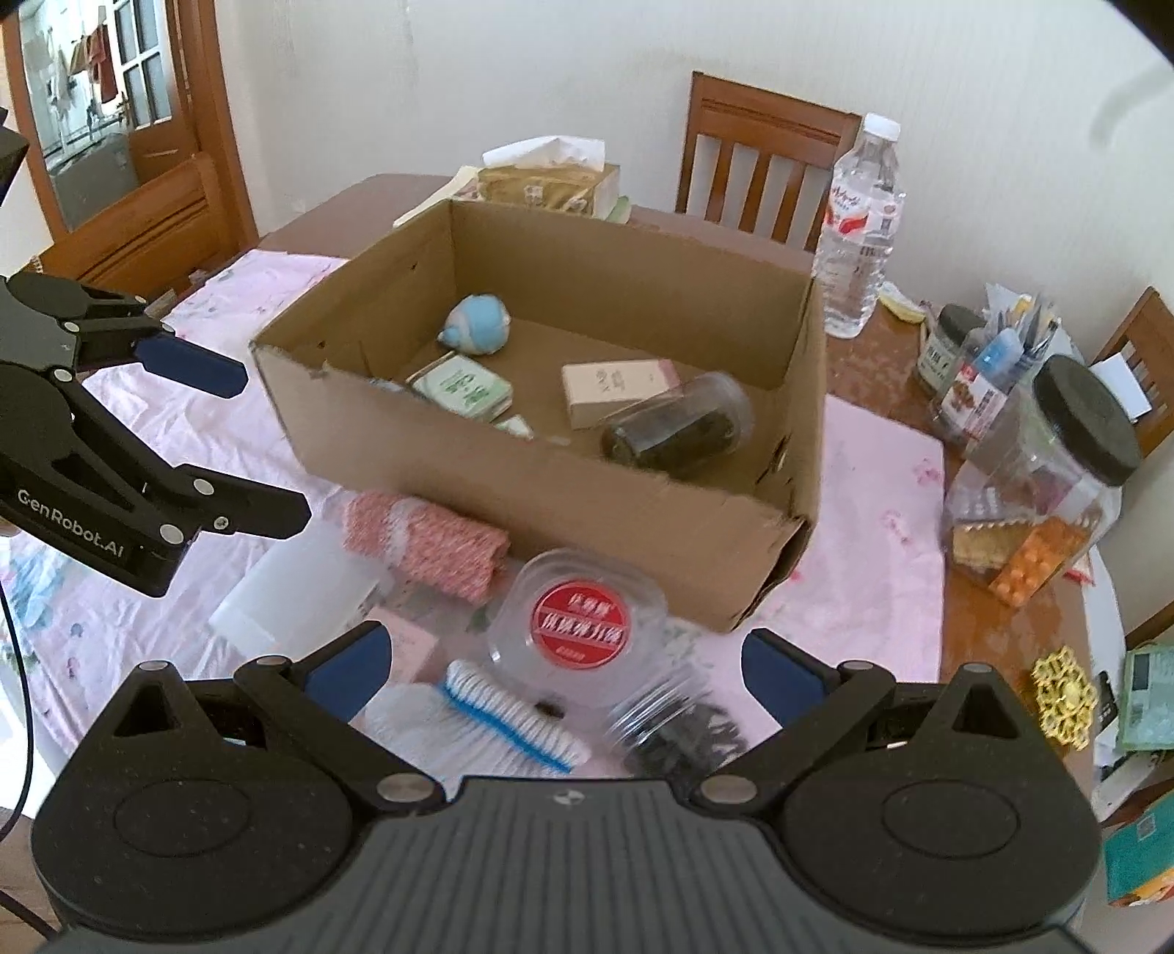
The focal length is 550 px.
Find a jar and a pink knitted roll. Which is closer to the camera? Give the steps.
Jar: at (698, 422), depth ~ 31.2 cm
Pink knitted roll: at (438, 548), depth ~ 24.3 cm
Depths: 24.3 < 31.2
Closer to the camera: pink knitted roll
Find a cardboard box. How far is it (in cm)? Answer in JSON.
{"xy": [588, 289], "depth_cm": 39.5}
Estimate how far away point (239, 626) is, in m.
0.227
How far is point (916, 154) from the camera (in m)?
0.844
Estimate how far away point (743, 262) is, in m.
0.331
